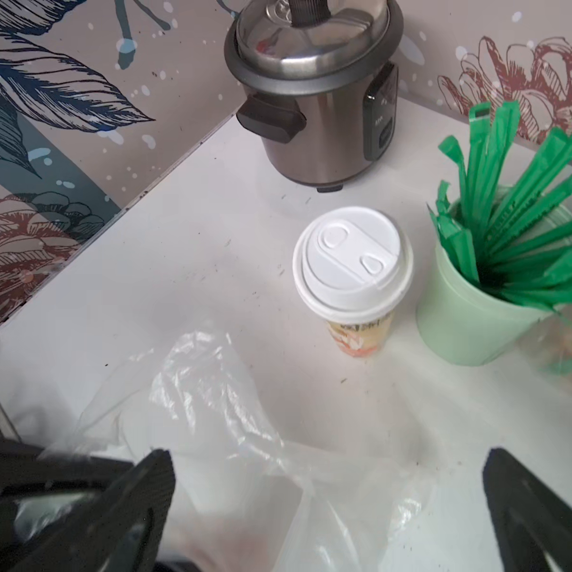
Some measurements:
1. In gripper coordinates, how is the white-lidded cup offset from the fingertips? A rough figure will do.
right: 0.02 m / up: 0.00 m / forward: 0.15 m
